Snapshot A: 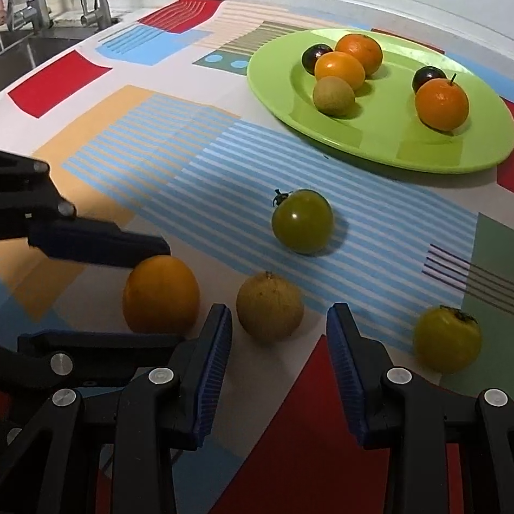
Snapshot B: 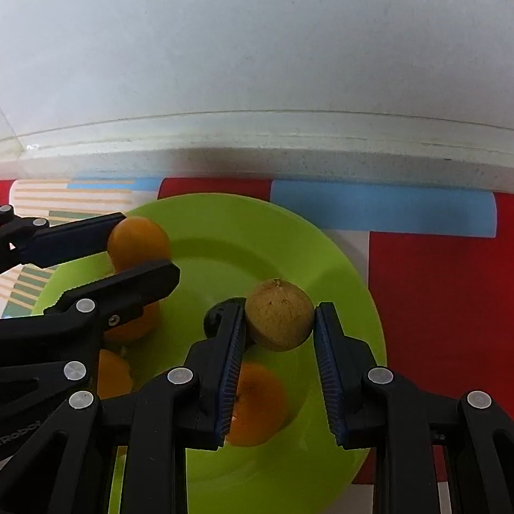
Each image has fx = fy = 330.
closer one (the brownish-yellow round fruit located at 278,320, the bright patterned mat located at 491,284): the brownish-yellow round fruit
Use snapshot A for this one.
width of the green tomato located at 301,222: 1 inch
